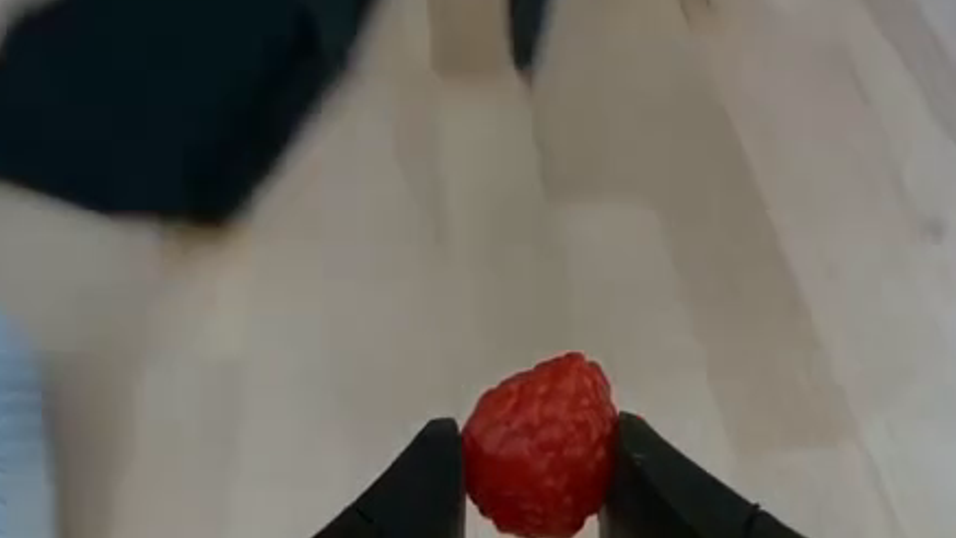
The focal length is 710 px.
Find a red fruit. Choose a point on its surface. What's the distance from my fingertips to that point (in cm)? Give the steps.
Where the fingertips would meet: pixel (533, 454), depth ~ 11.0 cm
Red fruit: pixel (541, 425), depth ~ 9.4 cm
Forward = object depth - fingertip depth = 9.4 - 11.0 = -1.6 cm
Right of the fingertips ~ 0.0 cm
Down from the fingertips ~ -0.7 cm
Straight-line distance = sqrt(forward**2 + right**2 + down**2) = sqrt((-1.6)**2 + 0.0**2 + (-0.7)**2) = 1.7 cm
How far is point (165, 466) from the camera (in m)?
0.27
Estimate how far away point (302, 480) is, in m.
0.27
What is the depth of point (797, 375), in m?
0.27
